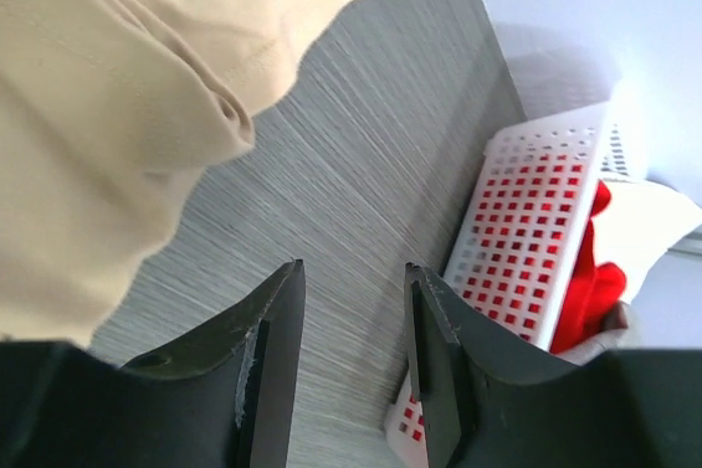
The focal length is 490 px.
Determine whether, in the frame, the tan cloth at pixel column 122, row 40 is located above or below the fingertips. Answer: above
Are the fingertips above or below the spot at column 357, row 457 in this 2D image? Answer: above
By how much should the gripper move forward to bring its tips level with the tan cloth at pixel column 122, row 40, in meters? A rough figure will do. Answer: 0.05 meters
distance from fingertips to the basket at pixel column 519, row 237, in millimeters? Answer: 228 millimeters
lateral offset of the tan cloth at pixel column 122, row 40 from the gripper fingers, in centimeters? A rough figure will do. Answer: left: 7 centimeters
